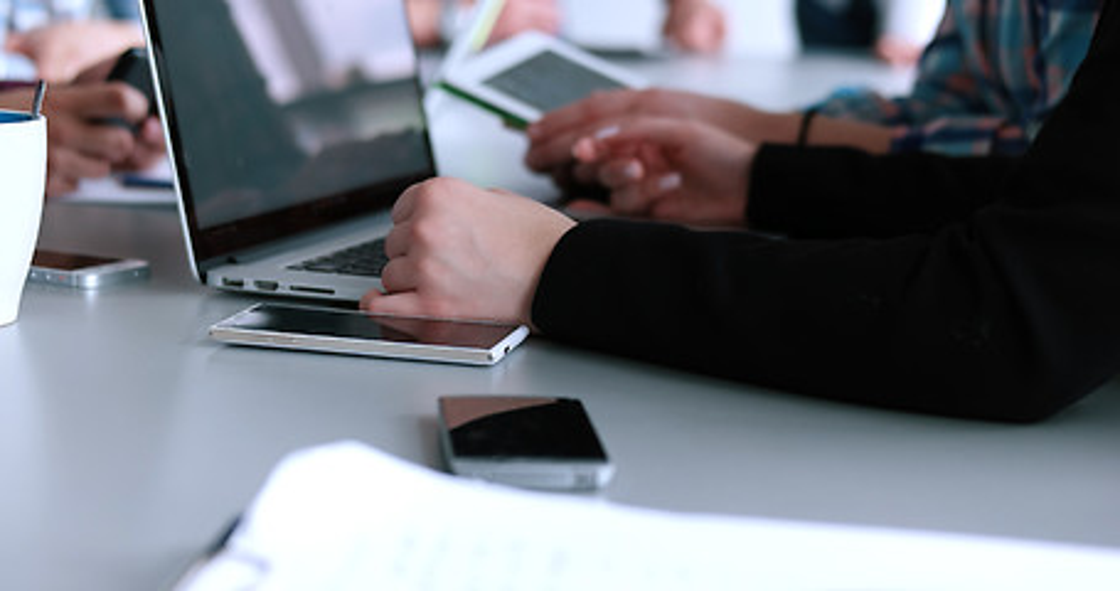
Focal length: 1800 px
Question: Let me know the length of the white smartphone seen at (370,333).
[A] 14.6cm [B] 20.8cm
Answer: A

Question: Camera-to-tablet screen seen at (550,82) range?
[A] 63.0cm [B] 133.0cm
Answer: B

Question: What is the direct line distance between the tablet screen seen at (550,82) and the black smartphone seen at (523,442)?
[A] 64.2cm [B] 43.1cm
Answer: A

